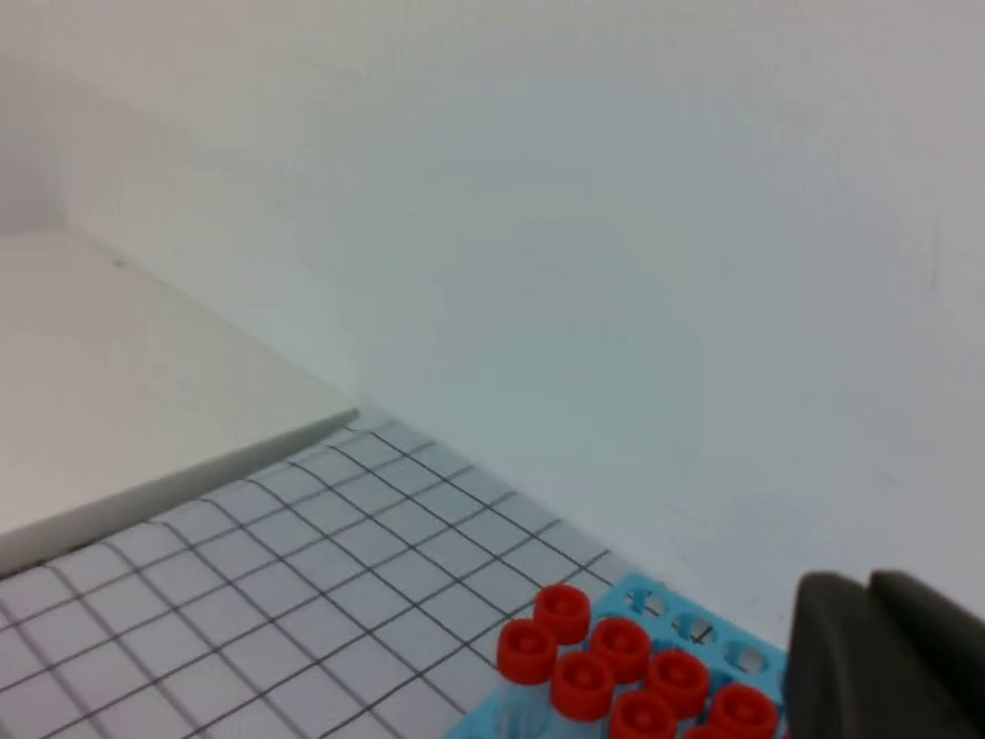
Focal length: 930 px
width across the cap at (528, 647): 0.03 m
